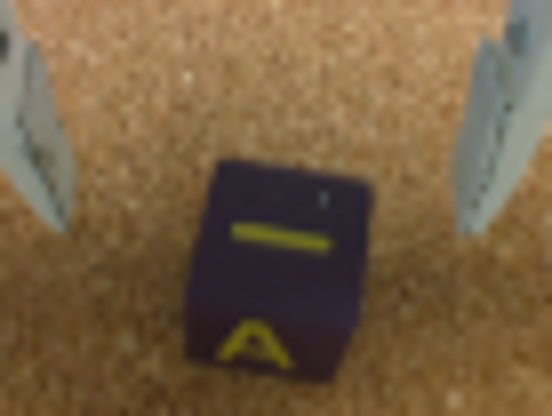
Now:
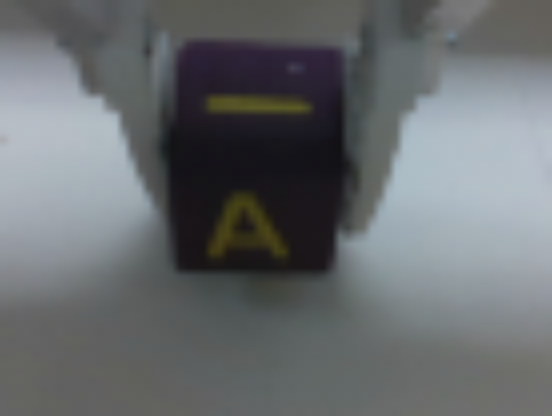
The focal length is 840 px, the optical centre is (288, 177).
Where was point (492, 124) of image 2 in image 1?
out of view
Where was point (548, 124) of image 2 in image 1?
out of view
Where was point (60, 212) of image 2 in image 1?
out of view
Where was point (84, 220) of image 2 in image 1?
out of view
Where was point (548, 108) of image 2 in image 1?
out of view
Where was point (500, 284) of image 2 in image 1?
out of view
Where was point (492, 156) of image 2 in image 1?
out of view
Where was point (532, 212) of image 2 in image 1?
out of view
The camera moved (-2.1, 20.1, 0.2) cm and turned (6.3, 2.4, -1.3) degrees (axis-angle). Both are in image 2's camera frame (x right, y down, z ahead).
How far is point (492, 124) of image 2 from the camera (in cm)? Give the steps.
In image 1: out of view, so can't triangulate
Depth by eye ≈ 23.6 cm
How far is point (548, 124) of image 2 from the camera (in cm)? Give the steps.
In image 1: out of view, so can't triangulate
Depth by eye ≈ 24.0 cm
